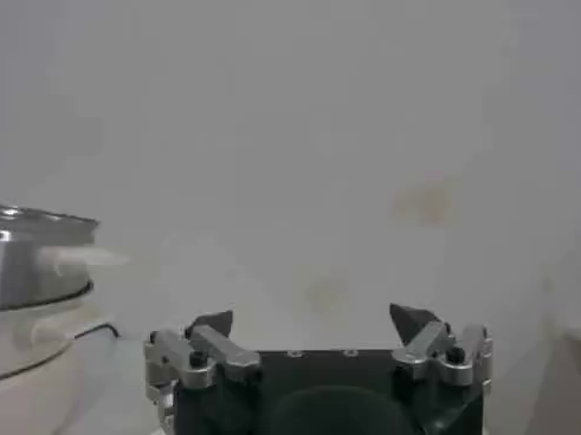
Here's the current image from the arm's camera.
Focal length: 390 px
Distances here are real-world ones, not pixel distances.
| Euclidean point (568,244)–point (525,41) | 14 in. |
| lens-to-point (434,221) distance | 26 in. |
| sensor-to-point (525,41) distance | 25 in. |
| point (218,222) distance from viewpoint | 28 in. |
